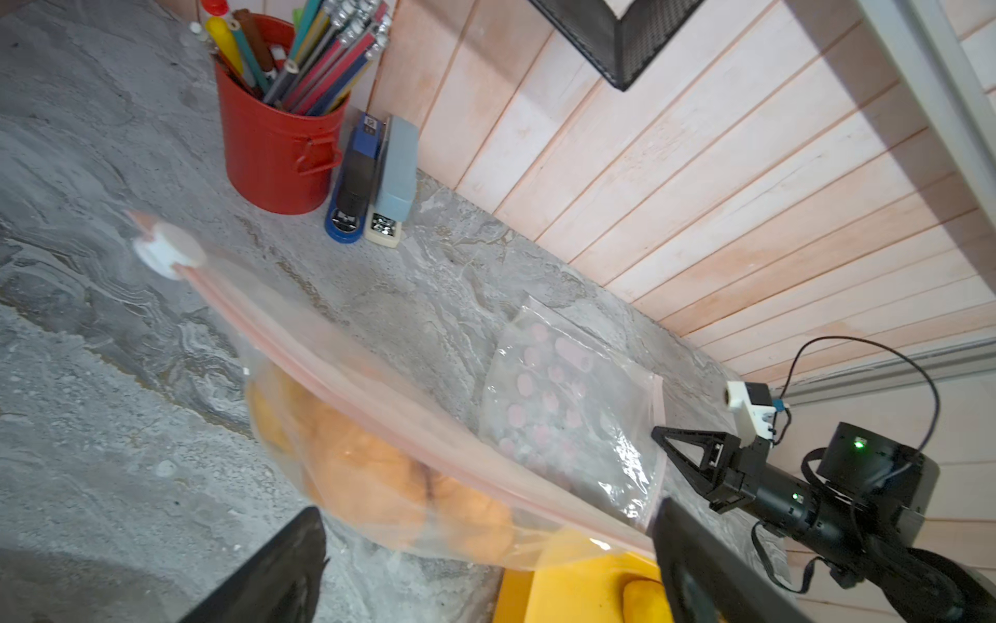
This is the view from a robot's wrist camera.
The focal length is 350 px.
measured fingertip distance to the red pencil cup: 0.30m
